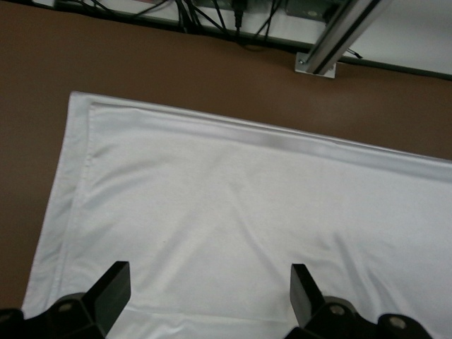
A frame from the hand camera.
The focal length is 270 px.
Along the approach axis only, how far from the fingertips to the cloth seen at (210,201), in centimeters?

That'd be 33.1 centimeters.

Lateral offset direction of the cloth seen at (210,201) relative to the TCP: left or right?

Easy: left.

